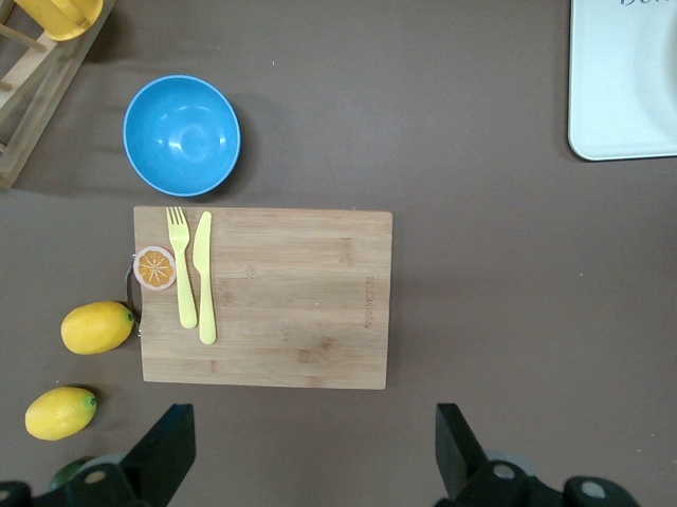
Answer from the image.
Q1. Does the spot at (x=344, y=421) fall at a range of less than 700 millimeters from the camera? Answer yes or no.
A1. yes

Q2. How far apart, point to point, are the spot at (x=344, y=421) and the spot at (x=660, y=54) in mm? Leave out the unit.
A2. 610

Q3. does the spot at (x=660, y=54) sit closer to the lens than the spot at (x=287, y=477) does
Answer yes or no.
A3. yes

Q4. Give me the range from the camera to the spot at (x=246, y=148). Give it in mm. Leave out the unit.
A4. 516

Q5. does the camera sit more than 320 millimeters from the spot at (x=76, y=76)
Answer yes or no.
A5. yes

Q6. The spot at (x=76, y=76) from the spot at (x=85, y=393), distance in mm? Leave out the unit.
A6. 411

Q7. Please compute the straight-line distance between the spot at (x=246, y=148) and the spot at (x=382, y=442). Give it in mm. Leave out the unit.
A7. 437

